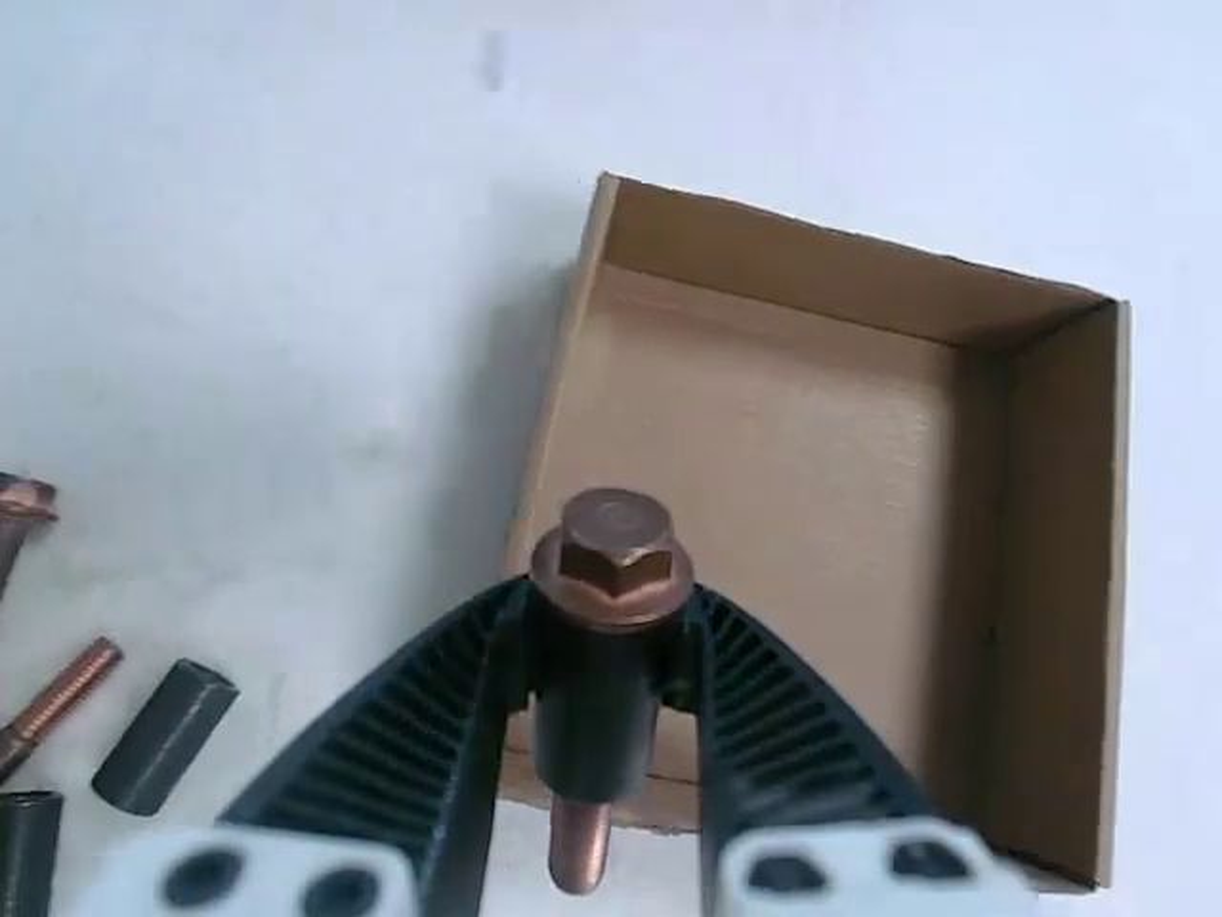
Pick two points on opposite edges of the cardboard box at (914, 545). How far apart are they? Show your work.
Actual span ≈ 14.8 cm
Opposite edges: (533, 452), (1121, 596)
Span in pixels = √((1121 − 533)² + (596 − 452)²) = 605 px
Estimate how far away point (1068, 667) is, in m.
0.221
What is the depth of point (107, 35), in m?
0.259
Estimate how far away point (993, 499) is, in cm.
26.5
